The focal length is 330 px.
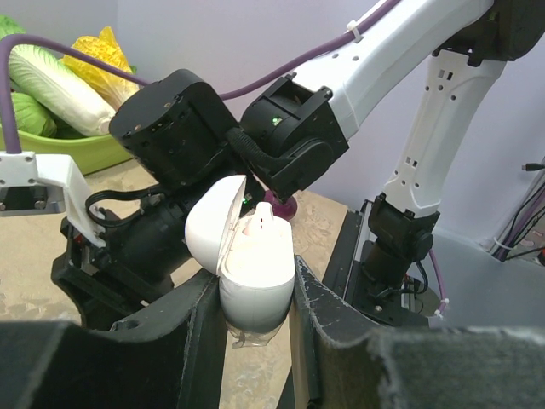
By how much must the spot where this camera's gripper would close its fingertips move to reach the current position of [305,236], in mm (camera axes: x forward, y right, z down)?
(459, 58, 29)

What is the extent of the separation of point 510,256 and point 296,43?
25.31 inches

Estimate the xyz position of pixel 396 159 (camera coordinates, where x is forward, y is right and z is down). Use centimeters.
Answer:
(73.5, 26.3, -10.6)

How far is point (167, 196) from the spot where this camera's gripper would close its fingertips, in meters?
0.122

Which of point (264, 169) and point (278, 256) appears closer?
point (278, 256)

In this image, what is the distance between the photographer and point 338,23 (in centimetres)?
66.0

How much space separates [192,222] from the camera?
0.111 m

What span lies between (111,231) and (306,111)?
168 mm

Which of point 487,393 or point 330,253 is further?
point 330,253

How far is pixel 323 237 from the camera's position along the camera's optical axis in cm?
61.9

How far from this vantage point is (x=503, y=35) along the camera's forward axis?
0.302m

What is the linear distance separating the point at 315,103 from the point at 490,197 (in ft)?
2.042

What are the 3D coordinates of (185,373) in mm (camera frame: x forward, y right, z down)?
(63, -18, 32)

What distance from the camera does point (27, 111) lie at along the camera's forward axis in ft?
1.730

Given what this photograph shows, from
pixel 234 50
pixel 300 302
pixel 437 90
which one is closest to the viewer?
pixel 300 302

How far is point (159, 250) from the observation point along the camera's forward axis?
9.41 inches

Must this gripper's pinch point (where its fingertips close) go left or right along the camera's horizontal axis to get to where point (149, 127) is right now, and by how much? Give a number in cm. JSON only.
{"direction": "left", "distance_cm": 6.7}

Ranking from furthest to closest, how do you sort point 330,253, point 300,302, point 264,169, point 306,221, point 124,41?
point 124,41, point 306,221, point 330,253, point 264,169, point 300,302

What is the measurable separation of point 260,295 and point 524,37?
0.364 m

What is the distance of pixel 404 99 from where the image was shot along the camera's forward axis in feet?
2.224

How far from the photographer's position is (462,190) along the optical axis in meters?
0.711

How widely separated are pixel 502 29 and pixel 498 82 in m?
0.378

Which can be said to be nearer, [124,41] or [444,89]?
[444,89]

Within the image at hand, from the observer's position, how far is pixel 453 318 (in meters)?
0.500

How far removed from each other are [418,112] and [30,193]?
1.280 ft

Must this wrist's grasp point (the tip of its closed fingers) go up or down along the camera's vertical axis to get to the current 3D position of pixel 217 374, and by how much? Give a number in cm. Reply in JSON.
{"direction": "down", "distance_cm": 2.5}

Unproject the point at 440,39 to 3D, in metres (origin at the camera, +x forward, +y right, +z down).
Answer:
(0.283, 0.140, -0.144)
